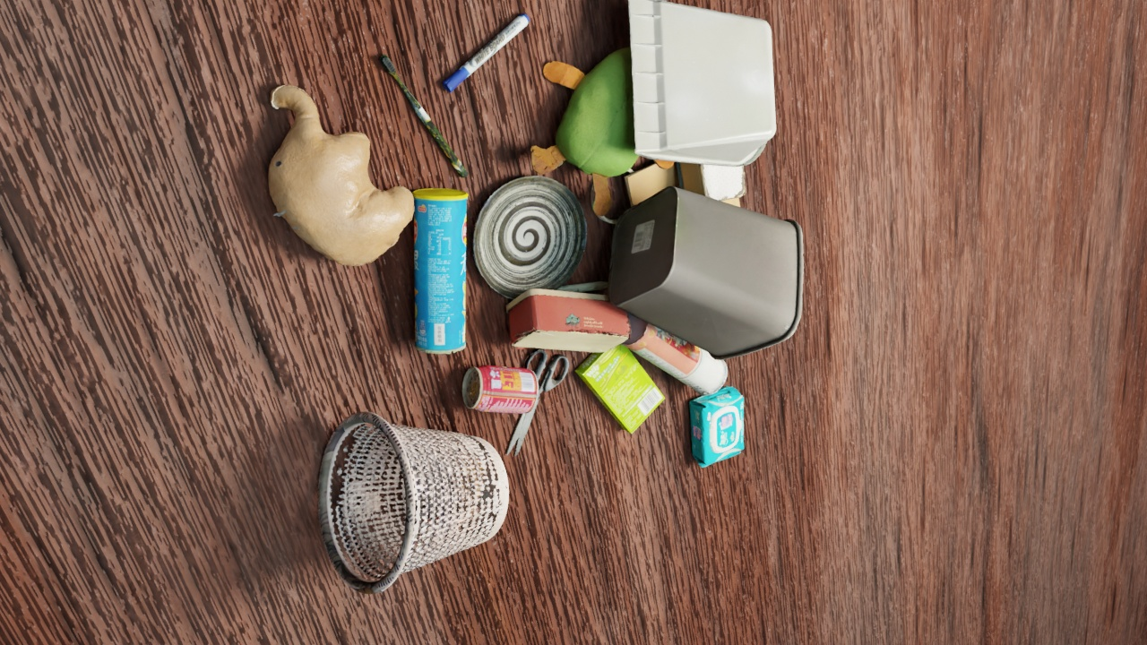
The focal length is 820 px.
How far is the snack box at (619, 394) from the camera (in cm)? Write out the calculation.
Edges: (592, 353), (648, 417)
Real span parallel to the image plane ≈ 13.6 cm
Apparent span = √((648 - 592)² + (417 - 353)²) = 85 px
Distance from the camera = focal length × real span / apparent span = 820 × 13.6 / 85 = 131.2 cm
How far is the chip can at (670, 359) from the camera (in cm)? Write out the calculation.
Edges: (627, 319), (728, 374)
Real span parallel to the image plane ≈ 18.4 cm
Apparent span = √((728 - 627)² + (374 - 319)²) = 115 px
Distance from the camera = focal length × real span / apparent span = 820 × 18.4 / 115 = 131.2 cm
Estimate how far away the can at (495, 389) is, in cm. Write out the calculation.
Edges: (461, 387), (538, 392)
Real span parallel to the image plane ≈ 11.1 cm
Apparent span = √((538 - 461)² + (392 - 387)²) = 77 px
Distance from the camera = focal length × real span / apparent span = 820 × 11.1 / 77 = 118.2 cm
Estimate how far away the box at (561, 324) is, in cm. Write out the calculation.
Edges: (507, 317), (629, 325)
Real span parallel to the image plane ≈ 17.7 cm
Apparent span = √((629 - 507)² + (325 - 317)²) = 122 px
Distance from the camera = focal length × real span / apparent span = 820 × 17.7 / 122 = 119.0 cm
